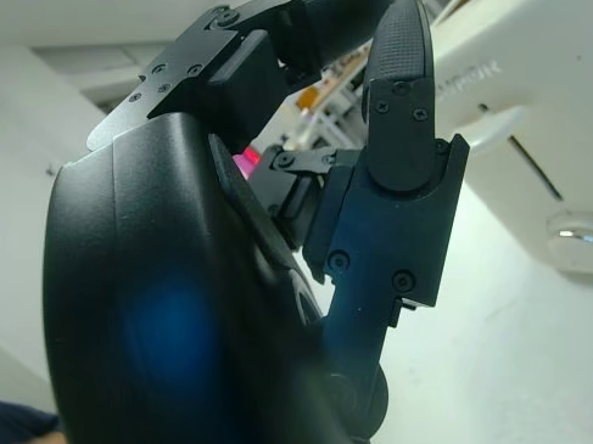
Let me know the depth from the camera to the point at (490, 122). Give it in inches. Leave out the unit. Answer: 5.9
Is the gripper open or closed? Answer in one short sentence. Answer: It's hard to tell from this angle whether the gripper is open or closed.
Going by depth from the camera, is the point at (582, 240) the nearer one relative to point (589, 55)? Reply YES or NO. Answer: NO
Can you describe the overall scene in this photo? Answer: Black mechanical gripper parts with visible screws fill much of the view, seen close up. Behind them are a pale surface and a white or cream appliance-like object on the right. The background is blurry, with some small colourful items visible between the gripper parts.
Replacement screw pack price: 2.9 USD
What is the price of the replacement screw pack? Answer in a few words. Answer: 2.9 USD
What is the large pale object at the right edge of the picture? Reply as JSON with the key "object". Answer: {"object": "white or cream machine-like object with a dark slot, possibly a sewing machine"}
